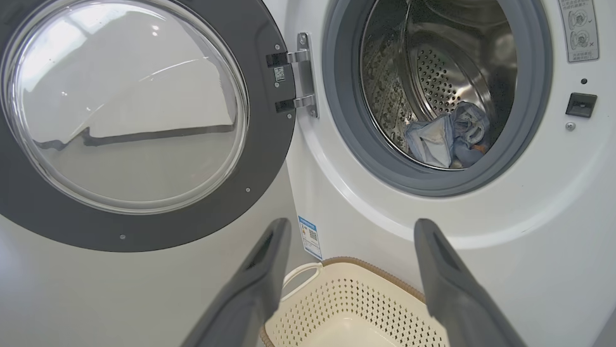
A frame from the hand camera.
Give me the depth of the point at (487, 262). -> It's roughly 38.1 cm from the lens.
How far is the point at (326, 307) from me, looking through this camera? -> 59.6 cm or so.
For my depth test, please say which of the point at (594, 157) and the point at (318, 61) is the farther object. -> The point at (318, 61) is the more distant one.
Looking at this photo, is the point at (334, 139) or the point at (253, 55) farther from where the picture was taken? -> the point at (334, 139)
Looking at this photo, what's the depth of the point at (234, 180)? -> I'd estimate 51.9 cm.
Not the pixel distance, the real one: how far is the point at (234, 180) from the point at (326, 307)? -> Best guess: 30.0 cm.
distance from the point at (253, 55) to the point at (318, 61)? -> 9.9 cm or so.
